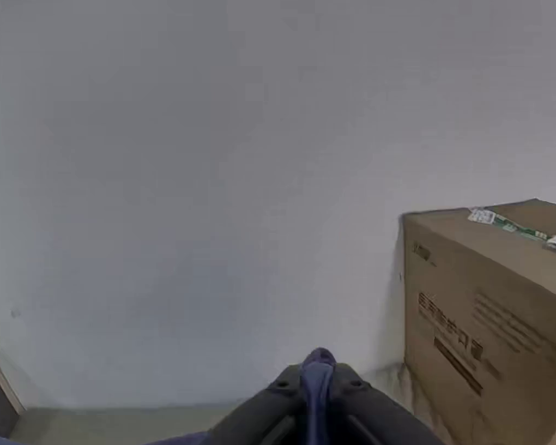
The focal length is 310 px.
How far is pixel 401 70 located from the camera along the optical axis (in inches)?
26.87

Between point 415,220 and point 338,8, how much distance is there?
1.883 ft

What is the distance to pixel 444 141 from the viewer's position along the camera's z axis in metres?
0.72

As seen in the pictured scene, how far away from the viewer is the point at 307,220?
76.4 centimetres

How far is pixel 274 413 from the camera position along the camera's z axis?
74 mm

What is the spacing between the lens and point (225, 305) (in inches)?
31.28

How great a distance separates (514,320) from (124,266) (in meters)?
0.87

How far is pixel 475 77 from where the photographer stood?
681mm

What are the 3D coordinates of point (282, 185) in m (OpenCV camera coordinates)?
(0.009, -0.090, 0.742)

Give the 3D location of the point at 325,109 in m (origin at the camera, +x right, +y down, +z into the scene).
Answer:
(0.109, -0.271, 0.706)

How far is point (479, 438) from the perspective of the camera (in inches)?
17.03

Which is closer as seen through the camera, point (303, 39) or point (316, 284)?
point (303, 39)

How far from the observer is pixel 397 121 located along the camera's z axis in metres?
0.71

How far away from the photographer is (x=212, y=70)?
67.3cm

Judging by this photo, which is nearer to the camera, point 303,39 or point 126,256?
point 303,39

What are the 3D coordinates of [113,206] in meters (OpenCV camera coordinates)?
(-0.421, -0.045, 0.725)

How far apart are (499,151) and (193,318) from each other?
981 millimetres

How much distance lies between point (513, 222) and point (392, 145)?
0.36 metres

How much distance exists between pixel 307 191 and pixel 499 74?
66.5 cm

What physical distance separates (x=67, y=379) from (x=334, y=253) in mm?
979
